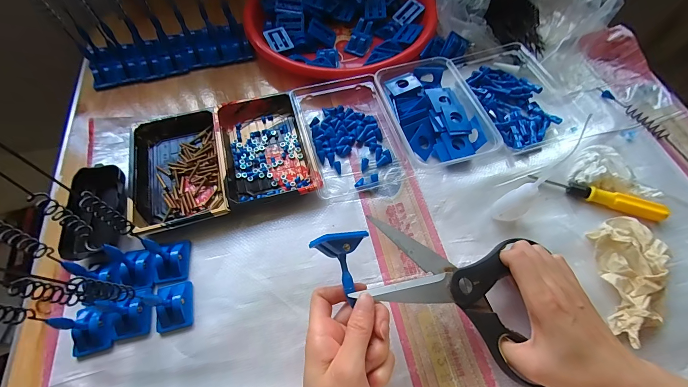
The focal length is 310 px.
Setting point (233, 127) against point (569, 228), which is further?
point (233, 127)

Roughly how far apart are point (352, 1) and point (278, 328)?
0.508 meters

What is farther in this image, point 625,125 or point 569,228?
point 625,125

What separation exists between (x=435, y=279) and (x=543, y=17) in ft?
1.577

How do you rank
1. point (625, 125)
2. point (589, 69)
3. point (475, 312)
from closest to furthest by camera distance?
point (475, 312) → point (625, 125) → point (589, 69)

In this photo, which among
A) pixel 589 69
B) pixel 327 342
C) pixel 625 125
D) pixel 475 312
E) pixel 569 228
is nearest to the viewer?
pixel 327 342

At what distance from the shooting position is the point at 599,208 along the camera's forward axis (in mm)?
359

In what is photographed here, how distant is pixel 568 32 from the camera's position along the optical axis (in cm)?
45.9

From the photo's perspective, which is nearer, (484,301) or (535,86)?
(484,301)

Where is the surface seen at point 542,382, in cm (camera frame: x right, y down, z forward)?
(16.3, 15.5, 25.4)

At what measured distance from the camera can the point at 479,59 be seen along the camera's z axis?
0.481 metres

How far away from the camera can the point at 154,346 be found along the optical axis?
0.982 ft

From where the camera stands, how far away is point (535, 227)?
0.359m

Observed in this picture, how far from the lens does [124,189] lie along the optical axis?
365mm

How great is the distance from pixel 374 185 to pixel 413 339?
0.173 meters

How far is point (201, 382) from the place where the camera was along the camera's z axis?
0.928ft

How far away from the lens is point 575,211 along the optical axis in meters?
0.362

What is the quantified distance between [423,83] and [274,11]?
0.273m

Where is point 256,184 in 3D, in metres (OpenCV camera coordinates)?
(-0.107, -0.012, 0.381)

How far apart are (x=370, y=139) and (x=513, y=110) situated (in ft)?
0.680

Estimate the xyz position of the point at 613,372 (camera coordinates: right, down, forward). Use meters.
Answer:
(0.211, 0.140, 0.243)

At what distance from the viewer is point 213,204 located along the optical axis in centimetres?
37.0

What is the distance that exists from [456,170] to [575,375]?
0.231 meters
